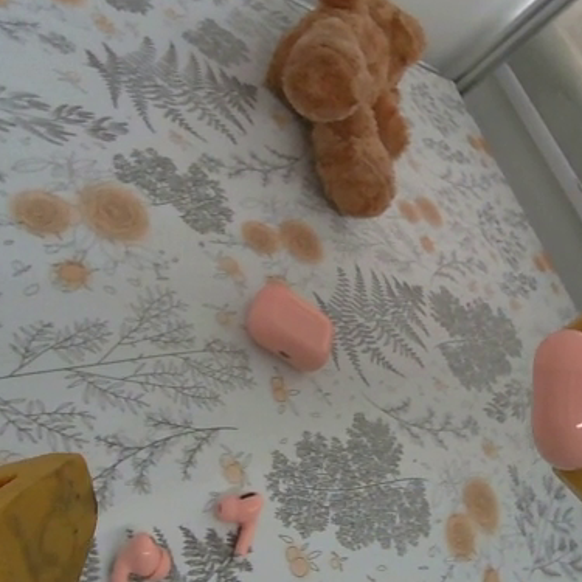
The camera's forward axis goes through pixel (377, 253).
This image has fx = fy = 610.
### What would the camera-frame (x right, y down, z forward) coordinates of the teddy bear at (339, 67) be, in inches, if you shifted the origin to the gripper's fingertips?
-1.2, -6.6, 13.4

